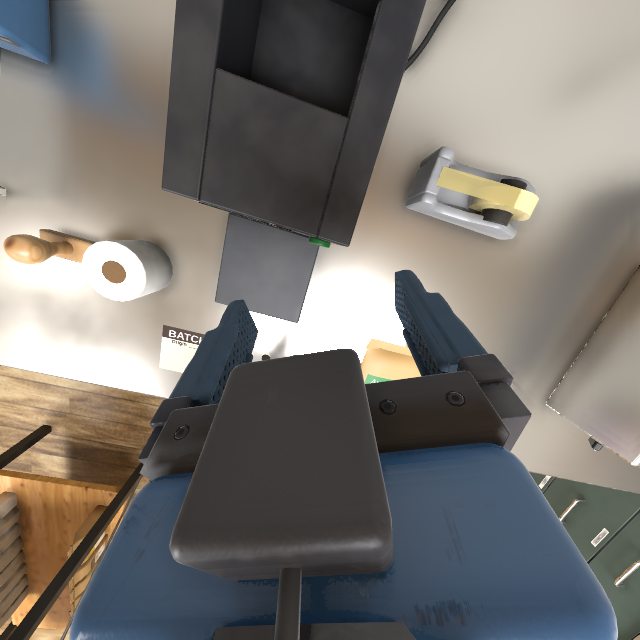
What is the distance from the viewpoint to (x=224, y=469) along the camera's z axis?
1.55 inches

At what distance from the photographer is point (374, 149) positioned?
190 mm

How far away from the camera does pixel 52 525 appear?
131.8 centimetres

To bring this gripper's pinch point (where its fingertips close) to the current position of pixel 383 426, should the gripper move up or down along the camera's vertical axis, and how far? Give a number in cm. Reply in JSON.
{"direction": "down", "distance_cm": 3.8}

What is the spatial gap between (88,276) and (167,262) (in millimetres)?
82

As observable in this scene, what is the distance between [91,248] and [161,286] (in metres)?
0.079

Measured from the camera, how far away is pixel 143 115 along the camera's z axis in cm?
28.1

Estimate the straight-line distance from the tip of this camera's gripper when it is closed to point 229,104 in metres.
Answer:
0.163

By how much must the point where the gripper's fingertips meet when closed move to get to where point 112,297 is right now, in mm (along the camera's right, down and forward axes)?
(-248, -16, 129)

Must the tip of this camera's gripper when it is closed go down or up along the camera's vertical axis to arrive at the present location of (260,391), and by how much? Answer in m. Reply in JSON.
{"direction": "down", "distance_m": 0.026}

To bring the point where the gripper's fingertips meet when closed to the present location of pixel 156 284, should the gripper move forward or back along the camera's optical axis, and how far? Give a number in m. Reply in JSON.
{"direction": "forward", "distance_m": 0.151}

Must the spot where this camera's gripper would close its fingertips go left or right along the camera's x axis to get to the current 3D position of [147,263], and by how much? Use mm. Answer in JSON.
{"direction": "left", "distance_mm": 205}

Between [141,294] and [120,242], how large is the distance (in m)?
0.061

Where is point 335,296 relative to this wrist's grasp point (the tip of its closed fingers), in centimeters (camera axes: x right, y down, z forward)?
(2.3, -2.5, 20.2)

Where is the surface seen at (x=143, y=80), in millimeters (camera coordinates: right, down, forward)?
(-198, -269, 271)

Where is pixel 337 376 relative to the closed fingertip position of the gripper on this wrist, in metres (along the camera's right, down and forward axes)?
(0.003, 0.022, -0.108)

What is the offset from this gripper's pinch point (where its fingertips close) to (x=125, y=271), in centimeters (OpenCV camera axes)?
(-22.5, -4.5, 12.0)

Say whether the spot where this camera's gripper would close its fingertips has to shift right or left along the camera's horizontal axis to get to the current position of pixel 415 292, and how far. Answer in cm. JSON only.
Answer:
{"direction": "right", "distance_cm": 4.8}

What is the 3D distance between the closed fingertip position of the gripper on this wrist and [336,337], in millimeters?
228

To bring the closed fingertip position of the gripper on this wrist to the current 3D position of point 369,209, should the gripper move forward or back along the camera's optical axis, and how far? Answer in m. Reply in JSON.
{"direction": "forward", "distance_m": 0.166}
